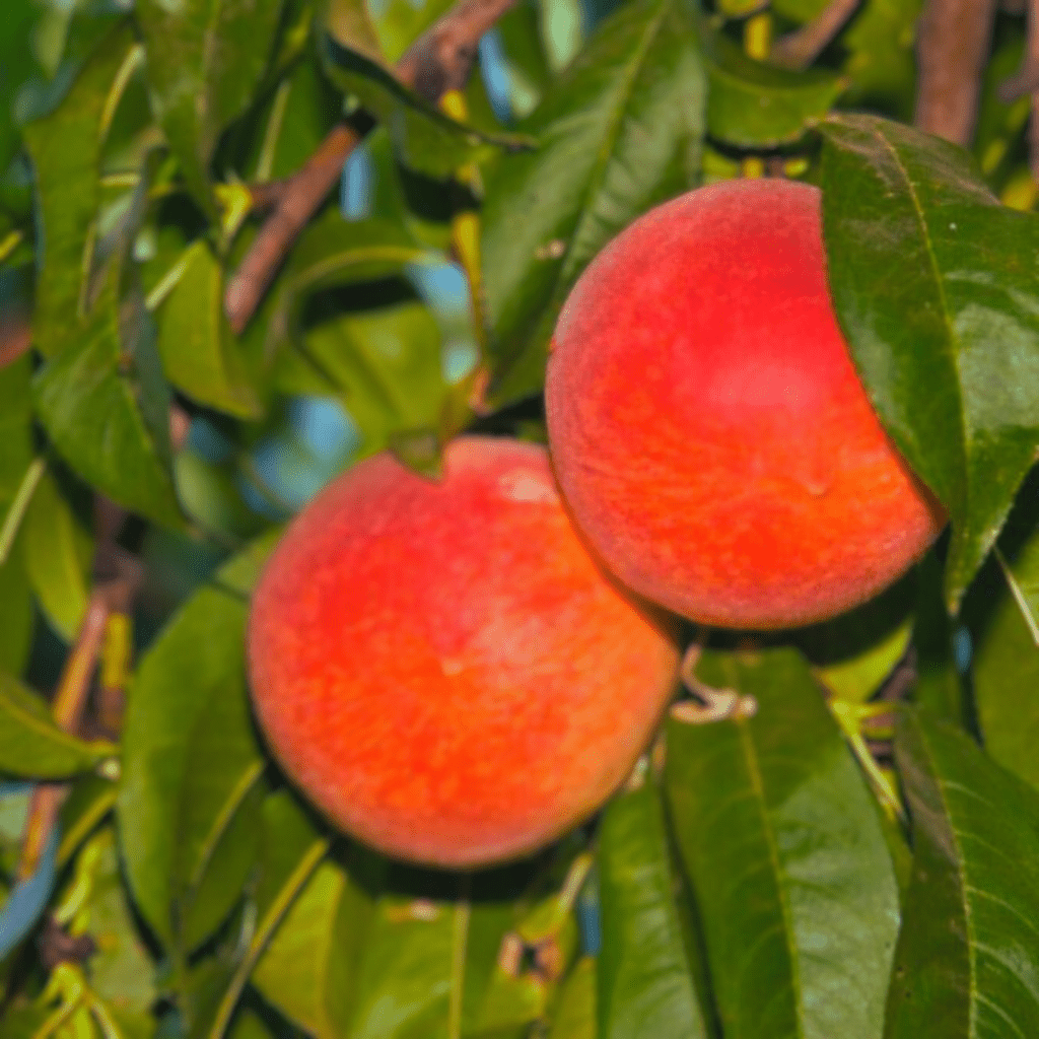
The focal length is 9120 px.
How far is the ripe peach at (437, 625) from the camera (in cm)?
153.4
